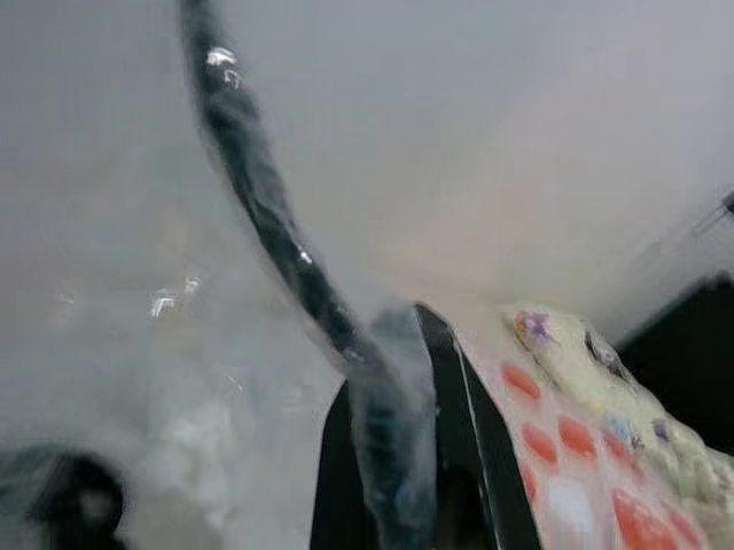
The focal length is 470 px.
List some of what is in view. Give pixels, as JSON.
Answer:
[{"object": "film", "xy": [173, 344]}]

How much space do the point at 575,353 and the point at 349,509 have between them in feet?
3.273

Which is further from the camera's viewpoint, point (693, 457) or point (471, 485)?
point (693, 457)

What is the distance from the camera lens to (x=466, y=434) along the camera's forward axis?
70mm

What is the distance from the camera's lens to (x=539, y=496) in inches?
19.19

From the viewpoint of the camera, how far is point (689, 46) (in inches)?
33.11

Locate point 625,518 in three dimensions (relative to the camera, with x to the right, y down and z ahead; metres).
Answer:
(0.295, 0.283, 0.537)

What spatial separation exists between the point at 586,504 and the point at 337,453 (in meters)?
0.555

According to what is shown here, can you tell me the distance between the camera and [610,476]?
2.019 ft

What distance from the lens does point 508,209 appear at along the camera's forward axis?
86.7cm

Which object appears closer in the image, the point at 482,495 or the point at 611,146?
the point at 482,495

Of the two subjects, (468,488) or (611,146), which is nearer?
(468,488)

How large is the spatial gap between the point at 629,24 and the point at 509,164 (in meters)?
0.317

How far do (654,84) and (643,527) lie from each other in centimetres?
73.9

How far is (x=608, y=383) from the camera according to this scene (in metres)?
0.929

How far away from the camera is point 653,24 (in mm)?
817

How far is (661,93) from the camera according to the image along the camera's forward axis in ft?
2.805

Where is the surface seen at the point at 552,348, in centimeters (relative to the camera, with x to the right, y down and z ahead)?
(36.1, 14.9, 92.9)
